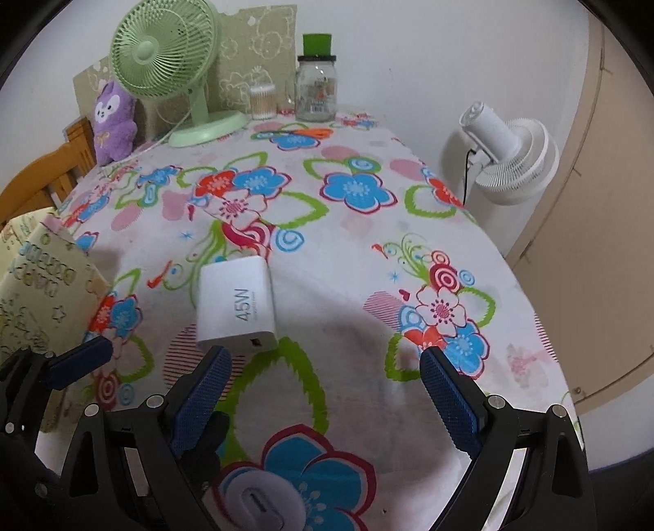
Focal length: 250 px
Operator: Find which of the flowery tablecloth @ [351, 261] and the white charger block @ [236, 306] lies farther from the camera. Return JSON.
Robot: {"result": "flowery tablecloth"}
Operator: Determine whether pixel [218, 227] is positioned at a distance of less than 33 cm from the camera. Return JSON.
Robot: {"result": true}
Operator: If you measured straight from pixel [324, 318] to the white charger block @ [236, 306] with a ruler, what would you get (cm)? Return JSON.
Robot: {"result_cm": 5.6}
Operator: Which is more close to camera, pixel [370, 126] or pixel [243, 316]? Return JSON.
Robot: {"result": "pixel [243, 316]"}
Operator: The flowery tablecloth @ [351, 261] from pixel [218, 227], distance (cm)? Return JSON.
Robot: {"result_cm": 11.3}
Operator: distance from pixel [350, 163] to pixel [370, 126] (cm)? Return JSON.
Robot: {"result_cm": 18.9}
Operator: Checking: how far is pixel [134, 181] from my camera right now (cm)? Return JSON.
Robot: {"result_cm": 28.8}
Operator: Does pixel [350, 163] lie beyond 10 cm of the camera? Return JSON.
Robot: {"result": true}
